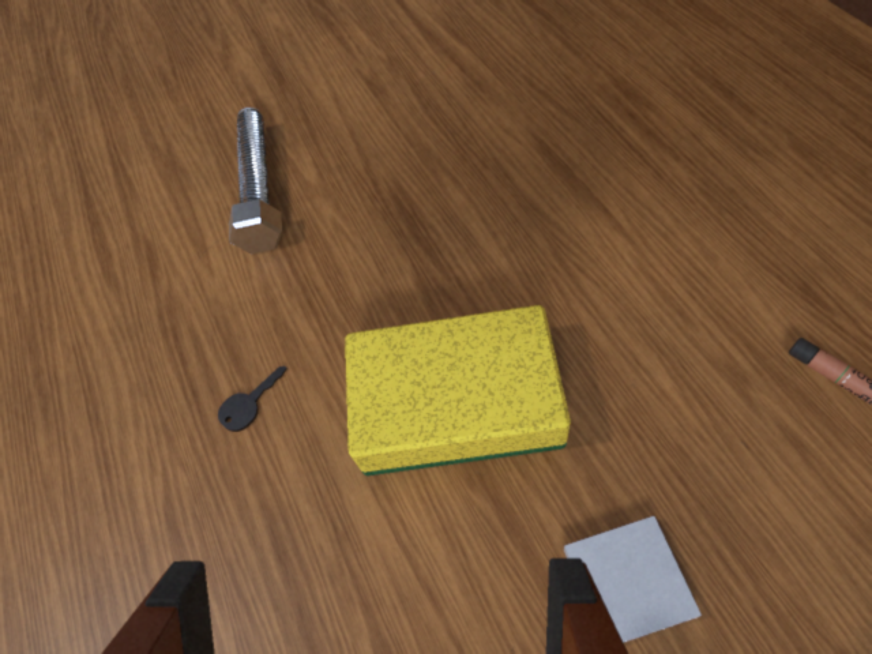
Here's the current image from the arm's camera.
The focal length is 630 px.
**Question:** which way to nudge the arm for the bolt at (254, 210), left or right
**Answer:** Left.

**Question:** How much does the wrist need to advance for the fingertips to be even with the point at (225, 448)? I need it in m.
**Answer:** 0.201 metres.

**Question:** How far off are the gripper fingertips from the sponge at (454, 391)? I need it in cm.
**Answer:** 17.7 centimetres.

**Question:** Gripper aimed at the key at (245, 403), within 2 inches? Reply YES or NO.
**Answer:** NO.

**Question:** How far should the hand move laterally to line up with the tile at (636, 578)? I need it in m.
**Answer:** Right 0.104 metres.

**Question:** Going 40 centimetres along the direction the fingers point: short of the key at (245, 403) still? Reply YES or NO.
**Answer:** NO.

